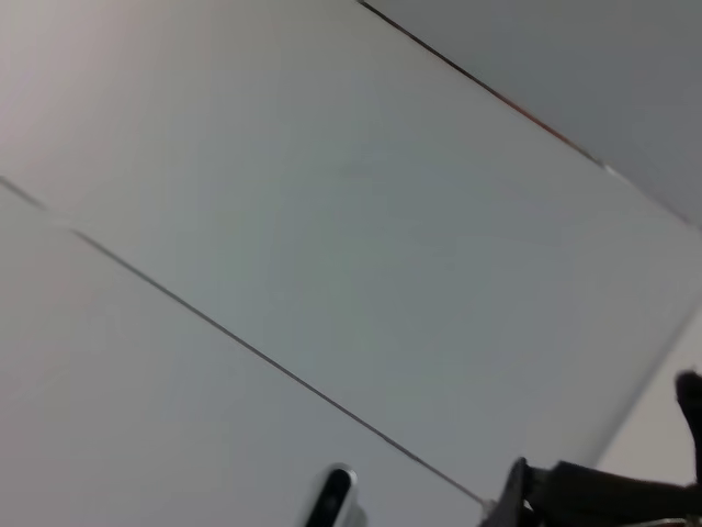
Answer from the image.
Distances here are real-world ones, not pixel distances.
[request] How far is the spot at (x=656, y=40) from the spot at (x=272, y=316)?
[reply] 49.1 centimeters
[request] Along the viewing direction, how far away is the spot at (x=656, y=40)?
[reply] 62.5 centimeters
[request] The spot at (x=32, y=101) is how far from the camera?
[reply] 78.7 centimeters
